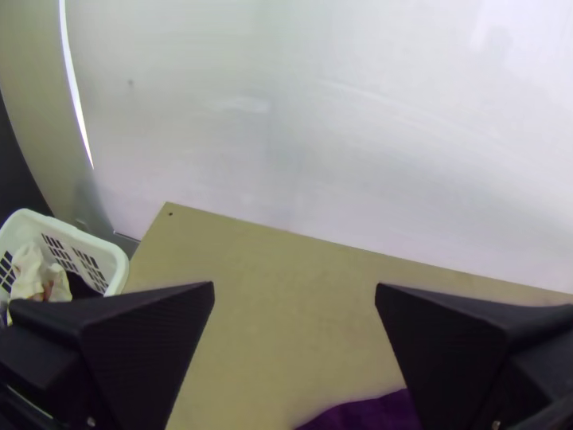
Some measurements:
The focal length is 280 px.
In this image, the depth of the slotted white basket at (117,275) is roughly 14.0 inches.
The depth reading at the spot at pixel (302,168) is 20.7 inches.
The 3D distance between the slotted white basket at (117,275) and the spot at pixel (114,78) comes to 16.1 inches.
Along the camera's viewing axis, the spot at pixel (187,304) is 3.3 inches out.
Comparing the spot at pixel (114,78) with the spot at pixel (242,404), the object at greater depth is the spot at pixel (114,78).
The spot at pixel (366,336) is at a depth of 14.2 inches.
